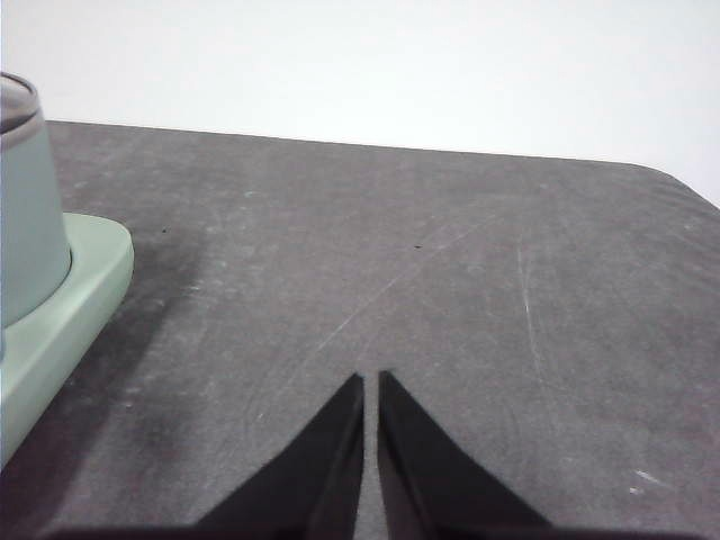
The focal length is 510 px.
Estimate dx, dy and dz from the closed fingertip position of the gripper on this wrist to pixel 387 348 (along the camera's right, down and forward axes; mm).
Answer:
(11, 24, 218)

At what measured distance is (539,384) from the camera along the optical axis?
324 millimetres

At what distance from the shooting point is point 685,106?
2.202 feet

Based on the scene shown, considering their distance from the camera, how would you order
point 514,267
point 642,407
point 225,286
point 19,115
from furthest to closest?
point 514,267, point 225,286, point 642,407, point 19,115

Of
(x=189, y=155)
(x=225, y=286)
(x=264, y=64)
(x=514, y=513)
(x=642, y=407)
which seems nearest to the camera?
(x=514, y=513)

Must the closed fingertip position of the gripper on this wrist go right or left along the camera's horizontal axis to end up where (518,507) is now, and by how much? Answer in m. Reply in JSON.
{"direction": "right", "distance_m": 0.019}

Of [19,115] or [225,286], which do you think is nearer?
[19,115]

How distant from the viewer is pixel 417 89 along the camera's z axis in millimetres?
673

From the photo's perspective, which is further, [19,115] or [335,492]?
[19,115]

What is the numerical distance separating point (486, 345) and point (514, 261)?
0.442ft

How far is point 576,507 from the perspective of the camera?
250 mm

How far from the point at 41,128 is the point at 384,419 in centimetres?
24.3

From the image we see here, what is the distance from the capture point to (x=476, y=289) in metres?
0.41

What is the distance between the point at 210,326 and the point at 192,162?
32.4cm

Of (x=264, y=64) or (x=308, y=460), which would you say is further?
(x=264, y=64)

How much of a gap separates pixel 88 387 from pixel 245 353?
0.09 m

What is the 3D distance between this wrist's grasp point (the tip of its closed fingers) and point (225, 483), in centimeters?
15.8

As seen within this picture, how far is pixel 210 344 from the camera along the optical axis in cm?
32.8

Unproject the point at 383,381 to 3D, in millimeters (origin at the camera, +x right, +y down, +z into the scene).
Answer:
(3, 26, 114)

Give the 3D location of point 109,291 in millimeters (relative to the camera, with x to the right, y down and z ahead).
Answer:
(-149, 14, 293)

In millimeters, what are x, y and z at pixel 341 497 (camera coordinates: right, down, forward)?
(-5, 39, 87)

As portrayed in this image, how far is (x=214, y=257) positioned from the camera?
1.383 feet

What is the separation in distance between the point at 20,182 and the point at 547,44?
611 millimetres

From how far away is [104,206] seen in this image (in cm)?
48.2

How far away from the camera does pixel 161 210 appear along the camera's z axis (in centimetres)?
48.6

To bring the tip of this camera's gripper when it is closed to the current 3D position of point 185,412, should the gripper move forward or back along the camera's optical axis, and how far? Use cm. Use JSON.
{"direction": "forward", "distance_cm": 15.6}

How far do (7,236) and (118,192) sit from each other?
11.85 inches
